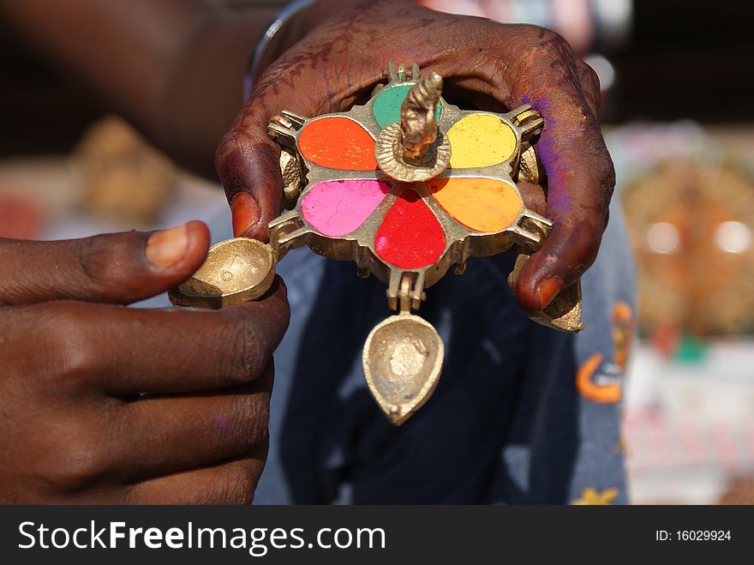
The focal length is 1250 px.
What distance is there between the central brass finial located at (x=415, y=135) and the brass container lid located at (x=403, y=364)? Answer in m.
Straight line: 0.065 m.
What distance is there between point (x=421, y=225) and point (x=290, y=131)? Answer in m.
Straight line: 0.051 m.
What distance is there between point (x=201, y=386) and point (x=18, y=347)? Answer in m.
Straight line: 0.049 m.
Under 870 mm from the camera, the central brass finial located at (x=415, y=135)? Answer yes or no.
Yes.
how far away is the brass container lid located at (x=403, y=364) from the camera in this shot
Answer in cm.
34.5 cm, roughly.
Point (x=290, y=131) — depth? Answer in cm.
Around 37.7 cm.
